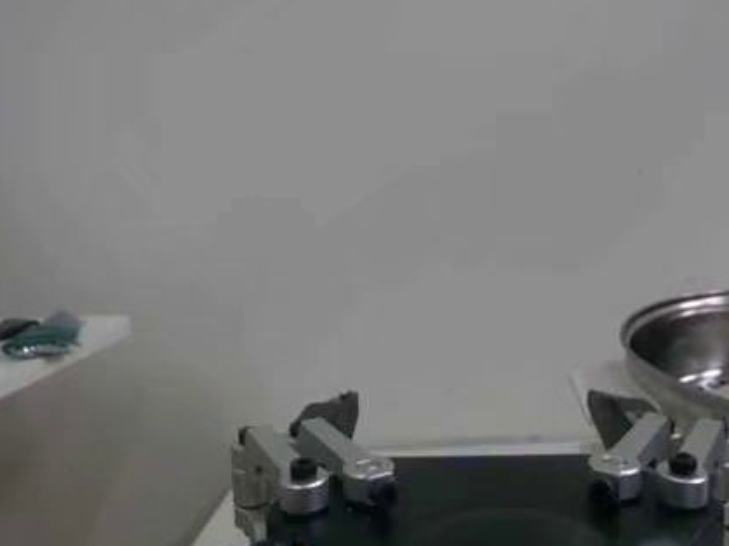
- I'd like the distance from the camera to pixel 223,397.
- 29.6 in
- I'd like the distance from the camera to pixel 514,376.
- 27.1 in
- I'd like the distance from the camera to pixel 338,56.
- 25.2 in
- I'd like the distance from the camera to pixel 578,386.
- 14.8 in
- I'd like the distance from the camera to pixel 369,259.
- 26.9 in
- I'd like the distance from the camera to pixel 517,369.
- 27.0 in
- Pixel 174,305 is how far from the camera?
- 28.9 in
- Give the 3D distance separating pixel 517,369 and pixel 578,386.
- 12.4 in
